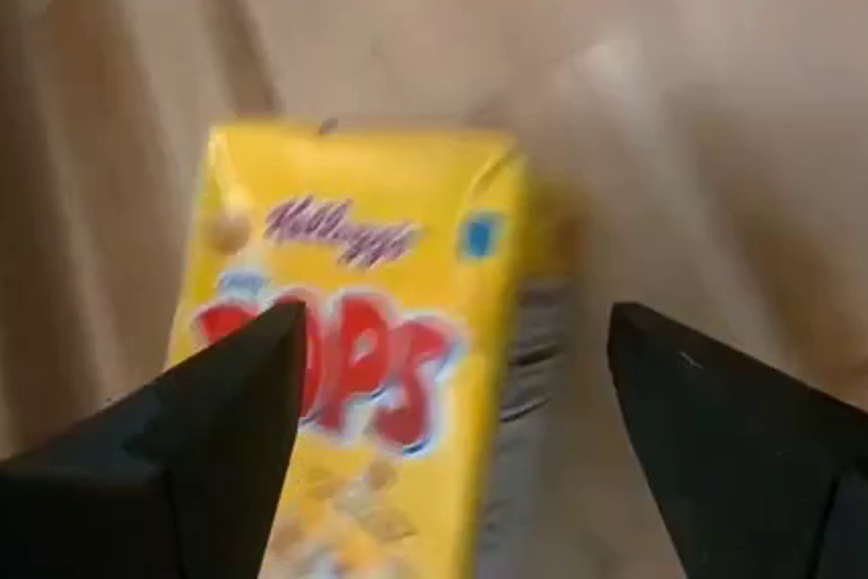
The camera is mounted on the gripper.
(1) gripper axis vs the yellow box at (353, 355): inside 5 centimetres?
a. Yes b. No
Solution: a
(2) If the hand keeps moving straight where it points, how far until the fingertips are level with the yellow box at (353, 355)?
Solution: 1.3 centimetres.
